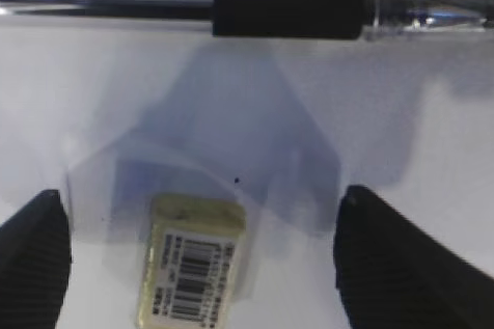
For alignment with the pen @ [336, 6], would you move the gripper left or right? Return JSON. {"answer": "right"}
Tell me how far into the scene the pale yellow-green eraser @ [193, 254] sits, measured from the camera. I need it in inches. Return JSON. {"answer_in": 4.6}
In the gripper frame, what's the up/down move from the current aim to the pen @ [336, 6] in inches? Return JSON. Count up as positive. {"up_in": 1.9}
